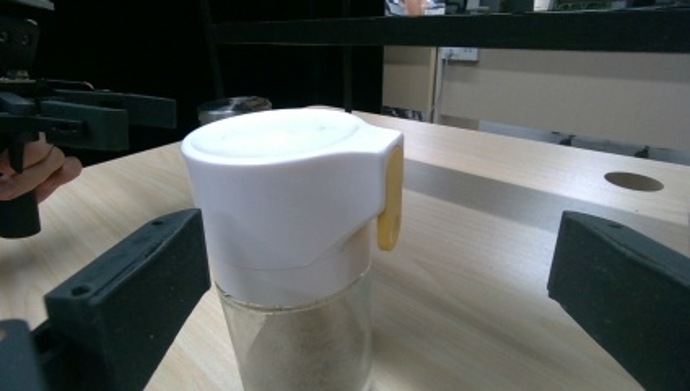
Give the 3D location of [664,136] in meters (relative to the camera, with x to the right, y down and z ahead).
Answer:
(1.203, -0.222, 1.320)

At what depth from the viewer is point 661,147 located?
1.341 meters

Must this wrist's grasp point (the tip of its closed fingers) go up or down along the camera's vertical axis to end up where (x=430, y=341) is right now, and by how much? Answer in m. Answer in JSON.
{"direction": "down", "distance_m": 0.078}

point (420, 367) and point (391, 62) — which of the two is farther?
point (391, 62)

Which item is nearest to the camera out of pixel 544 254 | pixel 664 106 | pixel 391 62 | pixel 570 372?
pixel 570 372

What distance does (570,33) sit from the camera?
6.48 inches

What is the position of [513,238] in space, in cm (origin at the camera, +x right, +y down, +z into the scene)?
(14.1, 3.6, 29.4)

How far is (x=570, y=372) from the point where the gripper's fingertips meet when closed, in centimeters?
15.3

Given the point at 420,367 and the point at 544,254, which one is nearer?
the point at 420,367

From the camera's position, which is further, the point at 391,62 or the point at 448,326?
the point at 391,62

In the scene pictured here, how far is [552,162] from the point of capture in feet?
1.458

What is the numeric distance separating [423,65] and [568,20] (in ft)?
5.834

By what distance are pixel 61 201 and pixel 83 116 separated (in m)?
0.221

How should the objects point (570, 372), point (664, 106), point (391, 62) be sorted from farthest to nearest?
1. point (391, 62)
2. point (664, 106)
3. point (570, 372)

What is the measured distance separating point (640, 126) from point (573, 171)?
130.4 centimetres

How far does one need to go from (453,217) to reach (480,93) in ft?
5.093

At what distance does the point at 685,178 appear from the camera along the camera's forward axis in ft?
1.282

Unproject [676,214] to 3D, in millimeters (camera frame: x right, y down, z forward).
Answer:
(303, 17, 321)

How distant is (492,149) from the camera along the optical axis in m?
0.496

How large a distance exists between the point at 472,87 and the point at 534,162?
139.8 centimetres

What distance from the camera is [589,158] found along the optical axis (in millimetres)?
452

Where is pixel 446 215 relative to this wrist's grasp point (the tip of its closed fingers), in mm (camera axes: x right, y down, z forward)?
(88, 13, 222)

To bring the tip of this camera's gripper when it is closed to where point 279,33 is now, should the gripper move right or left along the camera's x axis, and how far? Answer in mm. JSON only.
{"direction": "left", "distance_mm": 63}

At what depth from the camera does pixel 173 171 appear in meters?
0.471

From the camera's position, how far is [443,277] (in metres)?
0.254

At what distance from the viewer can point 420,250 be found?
0.285 metres

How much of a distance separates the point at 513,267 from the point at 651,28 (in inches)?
6.57
